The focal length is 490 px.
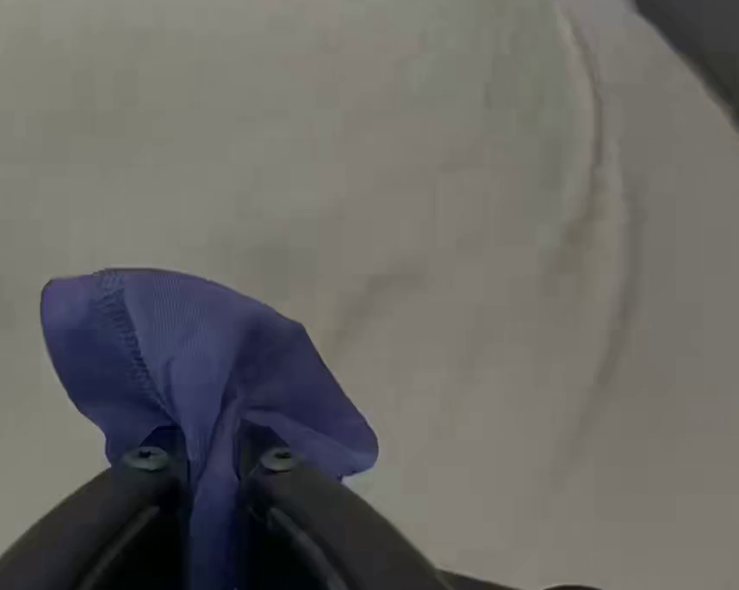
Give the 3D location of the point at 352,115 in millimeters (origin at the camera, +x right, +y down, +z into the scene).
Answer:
(-11, -170, 452)

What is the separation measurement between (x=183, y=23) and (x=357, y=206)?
1.159ft

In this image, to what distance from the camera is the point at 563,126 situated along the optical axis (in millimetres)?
529

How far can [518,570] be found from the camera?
0.871 feet

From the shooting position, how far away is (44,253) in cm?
29.1

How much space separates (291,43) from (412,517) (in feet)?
1.62

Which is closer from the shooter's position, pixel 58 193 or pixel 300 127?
pixel 58 193

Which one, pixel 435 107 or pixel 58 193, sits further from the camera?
pixel 435 107

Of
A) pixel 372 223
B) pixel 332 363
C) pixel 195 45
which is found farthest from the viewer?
pixel 195 45

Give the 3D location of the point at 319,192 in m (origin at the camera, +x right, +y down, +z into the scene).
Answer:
(-0.039, -0.082, 0.385)

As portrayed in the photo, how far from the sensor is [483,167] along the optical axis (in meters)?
0.45

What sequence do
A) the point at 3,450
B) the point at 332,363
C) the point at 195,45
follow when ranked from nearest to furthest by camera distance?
the point at 3,450 < the point at 332,363 < the point at 195,45

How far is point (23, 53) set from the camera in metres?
0.41

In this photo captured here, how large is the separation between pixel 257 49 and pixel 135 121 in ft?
0.60

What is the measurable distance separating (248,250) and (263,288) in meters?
0.03

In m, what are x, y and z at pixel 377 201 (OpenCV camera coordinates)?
(0.008, -0.074, 0.394)

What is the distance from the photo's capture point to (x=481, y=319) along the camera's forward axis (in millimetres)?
355

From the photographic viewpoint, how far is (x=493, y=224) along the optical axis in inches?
16.15

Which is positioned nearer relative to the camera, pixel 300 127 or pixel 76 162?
pixel 76 162

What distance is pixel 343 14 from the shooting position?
1.915 feet

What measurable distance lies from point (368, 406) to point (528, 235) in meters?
0.21

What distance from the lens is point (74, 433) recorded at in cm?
23.7

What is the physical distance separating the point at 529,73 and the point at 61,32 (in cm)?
60.4
